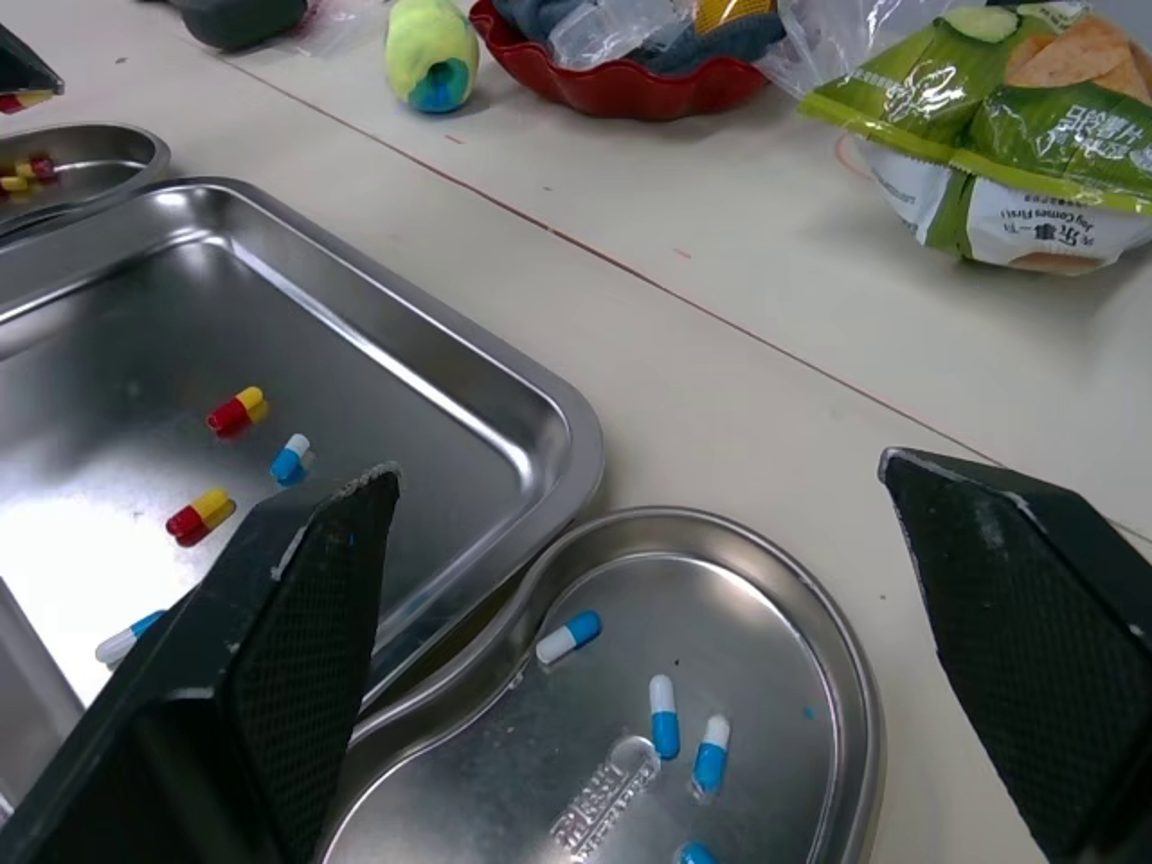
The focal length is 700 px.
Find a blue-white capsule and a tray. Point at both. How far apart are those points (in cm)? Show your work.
Blue-white capsule: at (713, 747), depth: about 19.2 cm
Tray: at (513, 760), depth: about 19.4 cm
Gap across the image: about 5.6 cm
Depth gap = 19.4 - 19.2 = 0.2 cm
Total distance = sqrt(gap across the image^2 + depth gap^2) = sqrt(5.6^2 + 0.2^2) = 5.6 cm
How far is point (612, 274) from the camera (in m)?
0.348
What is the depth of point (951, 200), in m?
0.305
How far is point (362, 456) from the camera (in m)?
0.271
